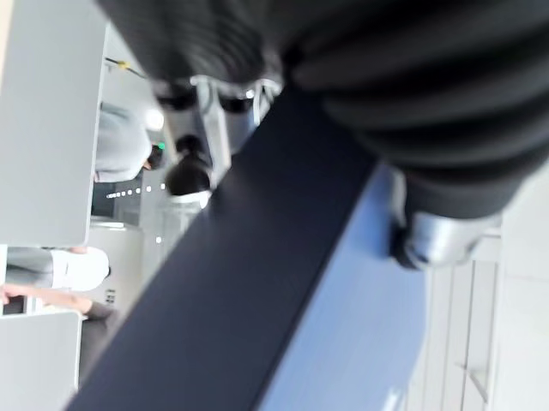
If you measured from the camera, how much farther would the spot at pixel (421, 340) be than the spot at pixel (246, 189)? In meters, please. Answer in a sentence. It's 0.087 m deeper.
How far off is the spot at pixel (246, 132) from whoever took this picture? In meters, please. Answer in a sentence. It's about 0.121 m away.
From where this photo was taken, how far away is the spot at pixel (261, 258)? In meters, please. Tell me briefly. 0.071 m, roughly.
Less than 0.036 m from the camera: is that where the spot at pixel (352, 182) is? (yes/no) No.
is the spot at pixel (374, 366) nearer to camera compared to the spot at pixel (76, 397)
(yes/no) No.
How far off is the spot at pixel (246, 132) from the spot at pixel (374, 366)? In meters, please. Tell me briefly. Roughly 0.118 m.
